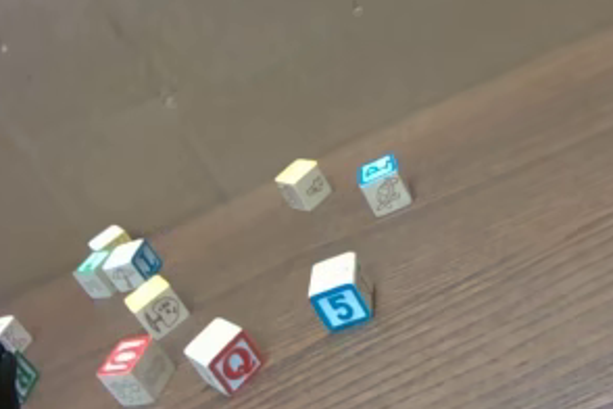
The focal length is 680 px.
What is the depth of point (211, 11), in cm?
58.9
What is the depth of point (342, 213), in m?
0.53
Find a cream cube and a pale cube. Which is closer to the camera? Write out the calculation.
Cream cube: pixel (157, 307), depth ≈ 48.9 cm
Pale cube: pixel (134, 374), depth ≈ 42.2 cm
Depths: 42.2 < 48.9
Closer to the camera: pale cube
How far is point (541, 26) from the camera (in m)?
0.61
